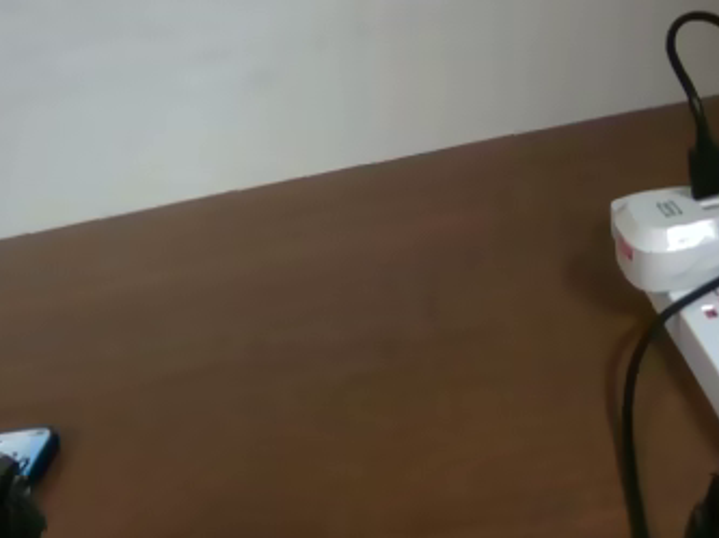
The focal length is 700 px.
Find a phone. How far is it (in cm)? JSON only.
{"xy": [33, 446], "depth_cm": 37.1}
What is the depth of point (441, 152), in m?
0.612
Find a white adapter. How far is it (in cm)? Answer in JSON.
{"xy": [685, 238], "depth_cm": 33.7}
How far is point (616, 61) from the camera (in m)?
0.585
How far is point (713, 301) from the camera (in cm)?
33.0
